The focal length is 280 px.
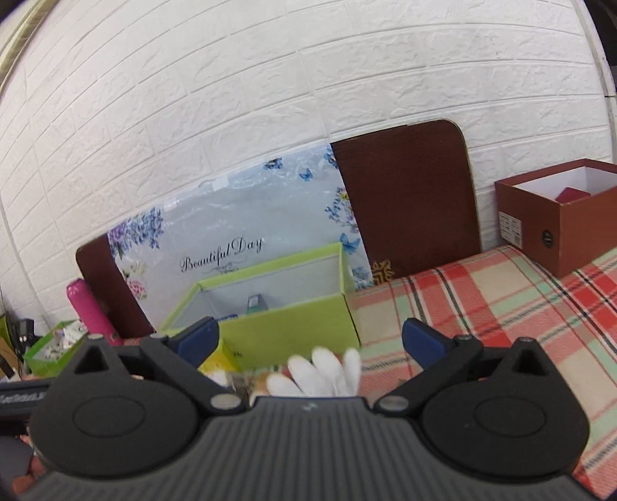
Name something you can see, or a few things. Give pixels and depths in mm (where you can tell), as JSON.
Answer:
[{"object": "lime green box", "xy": [292, 315], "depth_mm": 329}, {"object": "brown box", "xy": [558, 215]}, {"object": "teal carton", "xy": [256, 303], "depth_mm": 478}]

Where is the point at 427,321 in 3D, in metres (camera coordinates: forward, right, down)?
(0.349, 0.157, 0.096)

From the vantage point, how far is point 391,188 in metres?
0.43

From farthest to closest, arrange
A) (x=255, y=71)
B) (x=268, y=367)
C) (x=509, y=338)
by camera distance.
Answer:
(x=255, y=71)
(x=268, y=367)
(x=509, y=338)

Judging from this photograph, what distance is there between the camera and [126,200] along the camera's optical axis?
1.623 ft

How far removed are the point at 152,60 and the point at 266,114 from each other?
0.26 m

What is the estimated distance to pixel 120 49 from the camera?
37.7cm

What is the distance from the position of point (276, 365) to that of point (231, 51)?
50.2 cm

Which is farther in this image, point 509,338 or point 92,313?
point 92,313

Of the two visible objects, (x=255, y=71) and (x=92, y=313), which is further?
(x=92, y=313)

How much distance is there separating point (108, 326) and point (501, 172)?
0.91 metres

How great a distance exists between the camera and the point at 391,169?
422 millimetres

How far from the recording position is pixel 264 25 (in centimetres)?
36.8

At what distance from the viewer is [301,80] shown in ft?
1.32

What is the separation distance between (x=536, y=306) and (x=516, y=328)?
4.9cm

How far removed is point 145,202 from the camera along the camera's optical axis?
0.49 m

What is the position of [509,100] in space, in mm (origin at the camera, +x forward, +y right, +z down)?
(374, 366, -270)

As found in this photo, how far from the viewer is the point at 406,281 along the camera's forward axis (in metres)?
0.45
